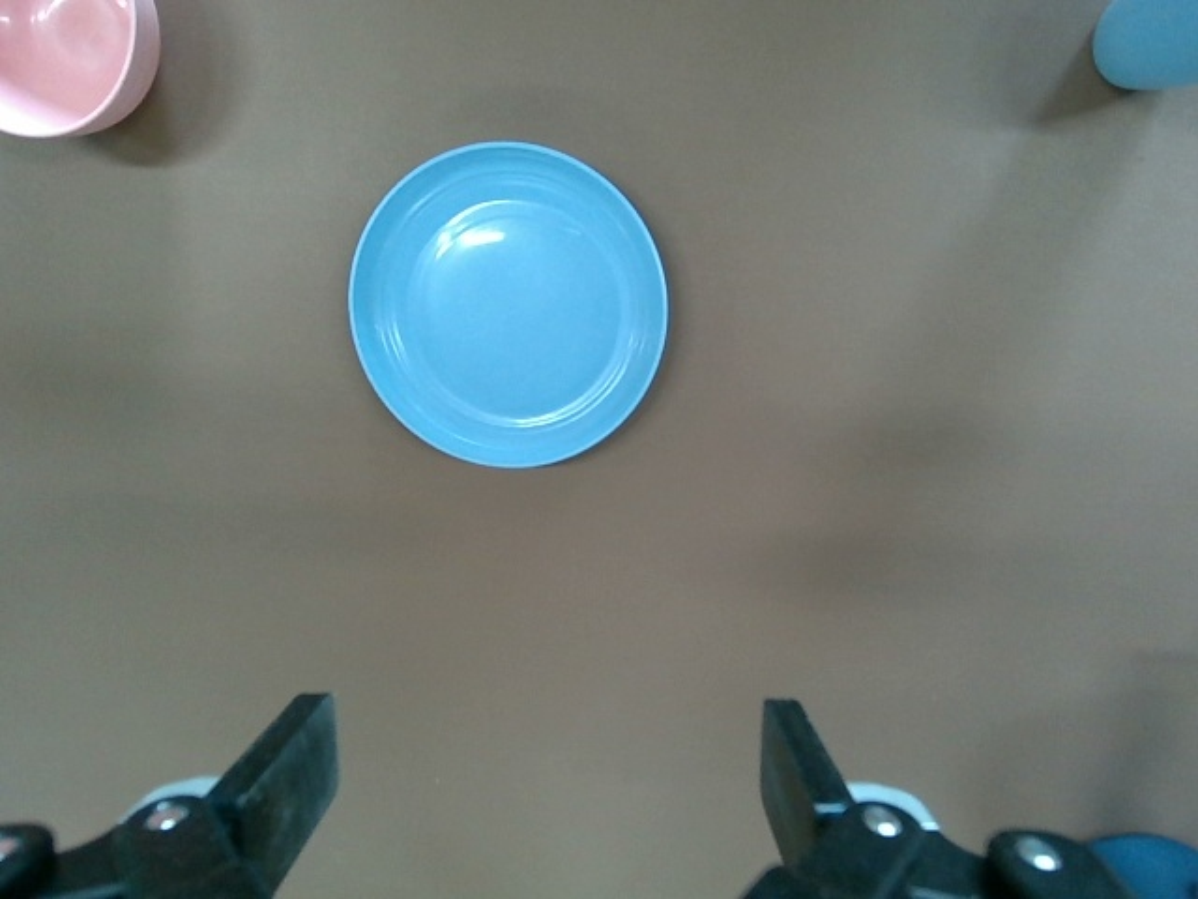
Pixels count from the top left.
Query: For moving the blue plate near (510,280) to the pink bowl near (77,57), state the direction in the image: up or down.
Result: up
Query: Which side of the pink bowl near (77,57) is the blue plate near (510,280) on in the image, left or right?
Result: right
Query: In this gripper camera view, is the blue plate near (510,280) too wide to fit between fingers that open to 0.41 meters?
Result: nope
